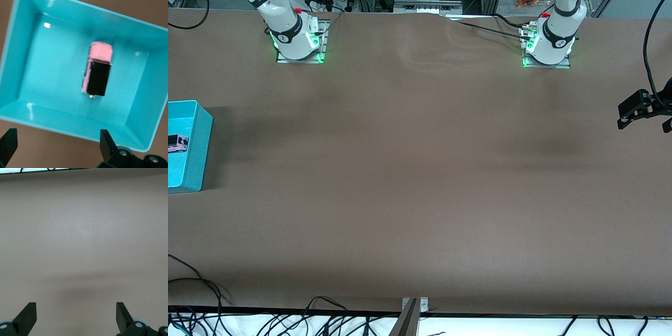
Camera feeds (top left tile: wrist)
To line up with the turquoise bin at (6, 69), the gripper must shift left.
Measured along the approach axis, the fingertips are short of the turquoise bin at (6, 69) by 11.7 centimetres.
